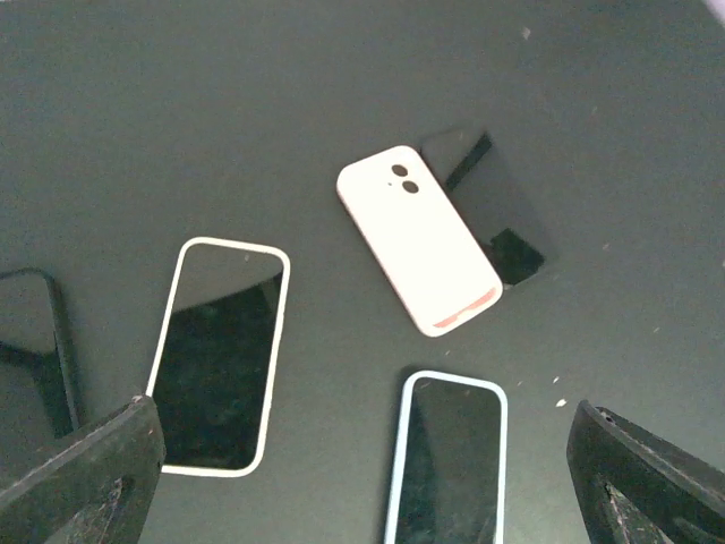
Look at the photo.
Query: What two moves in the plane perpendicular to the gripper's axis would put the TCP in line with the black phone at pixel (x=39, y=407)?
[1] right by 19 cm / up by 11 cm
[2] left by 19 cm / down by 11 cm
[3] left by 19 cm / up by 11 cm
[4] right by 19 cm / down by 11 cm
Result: 2
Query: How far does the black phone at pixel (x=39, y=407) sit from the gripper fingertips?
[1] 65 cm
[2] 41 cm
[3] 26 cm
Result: 3
